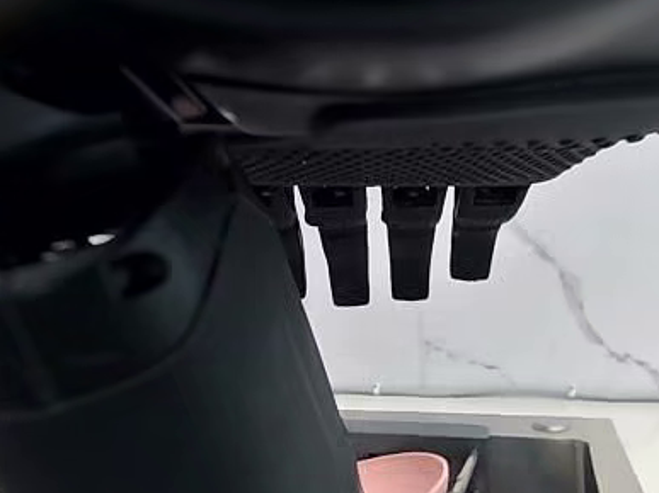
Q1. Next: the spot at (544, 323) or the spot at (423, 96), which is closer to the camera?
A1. spot at (423, 96)

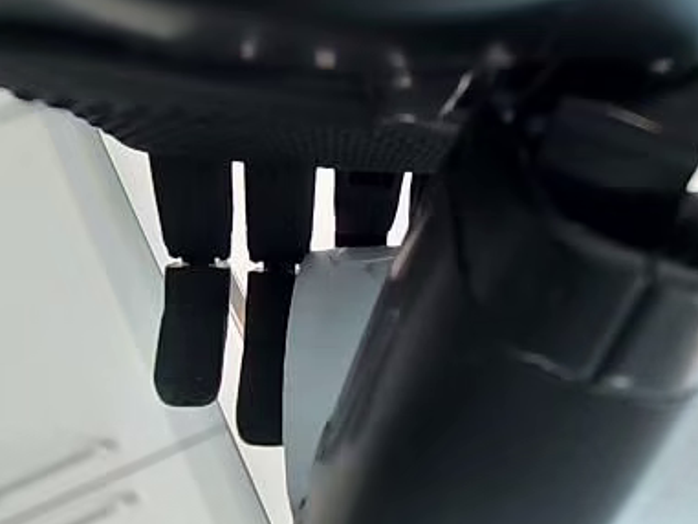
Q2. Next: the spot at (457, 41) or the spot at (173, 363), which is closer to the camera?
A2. spot at (457, 41)

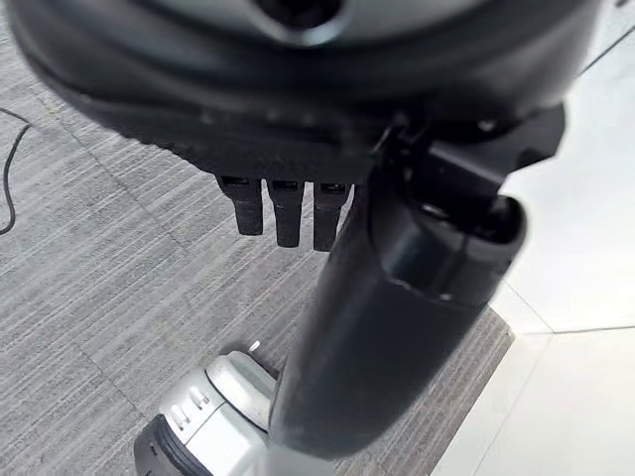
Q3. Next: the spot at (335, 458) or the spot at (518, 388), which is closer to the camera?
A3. spot at (335, 458)

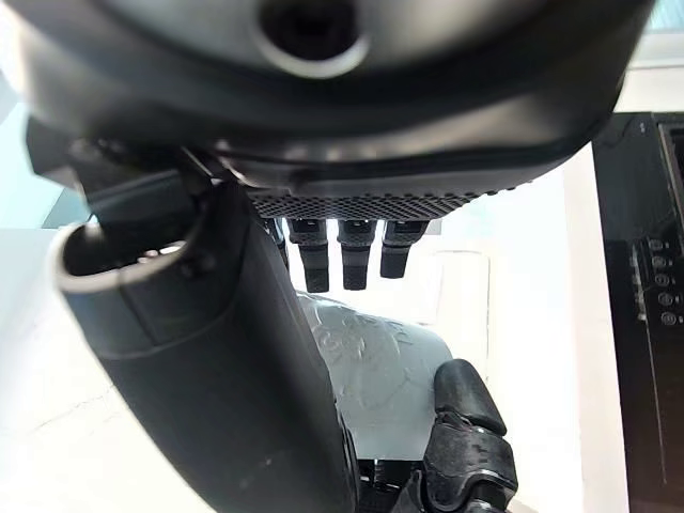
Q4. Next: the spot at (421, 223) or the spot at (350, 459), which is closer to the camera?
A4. spot at (350, 459)

